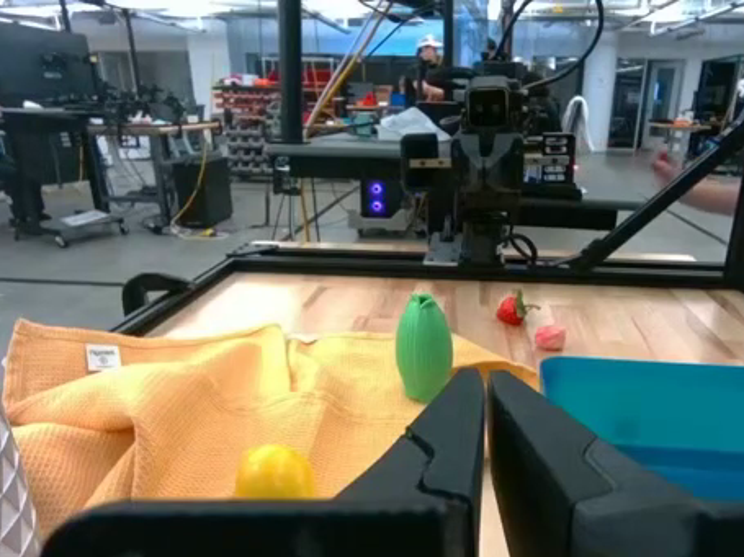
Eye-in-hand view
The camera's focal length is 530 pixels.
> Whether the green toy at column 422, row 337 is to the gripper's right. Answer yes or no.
no
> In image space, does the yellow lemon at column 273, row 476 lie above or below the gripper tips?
In the picture, the yellow lemon at column 273, row 476 is below the gripper tips.
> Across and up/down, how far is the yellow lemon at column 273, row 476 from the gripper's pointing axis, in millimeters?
Go 108 mm to the left and 153 mm down.
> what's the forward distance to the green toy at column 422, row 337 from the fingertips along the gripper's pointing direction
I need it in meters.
The green toy at column 422, row 337 is 0.307 m ahead.
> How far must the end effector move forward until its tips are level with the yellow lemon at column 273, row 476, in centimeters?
About 16.5 cm along the axis.
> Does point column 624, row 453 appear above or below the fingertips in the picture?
Point column 624, row 453 appears below the fingertips in the picture.
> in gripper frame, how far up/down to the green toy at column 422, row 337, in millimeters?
The up/down move of the end effector in its own frame that lines it up with the green toy at column 422, row 337 is 124 mm down.
